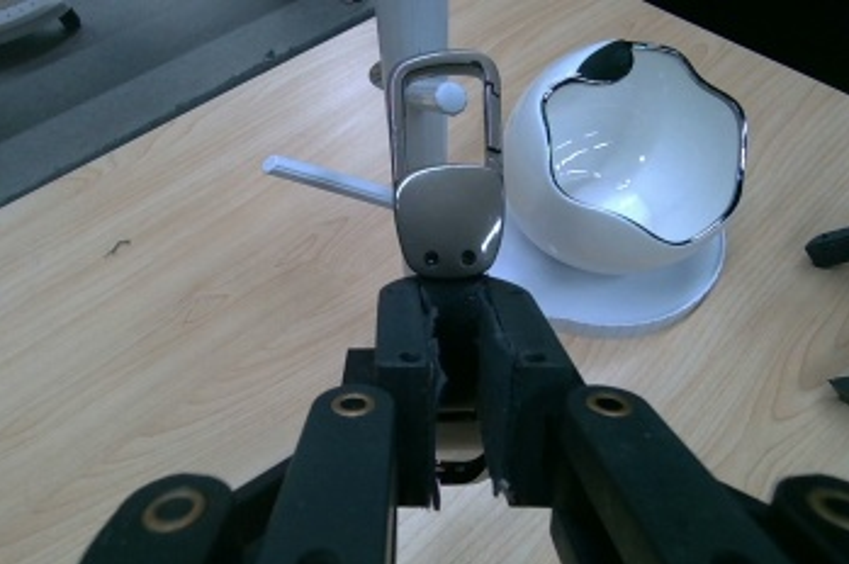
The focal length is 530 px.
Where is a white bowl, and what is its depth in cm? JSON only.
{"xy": [626, 134], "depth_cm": 34.1}
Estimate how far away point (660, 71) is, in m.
0.311
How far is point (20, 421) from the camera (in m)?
0.309
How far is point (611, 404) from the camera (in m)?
0.073
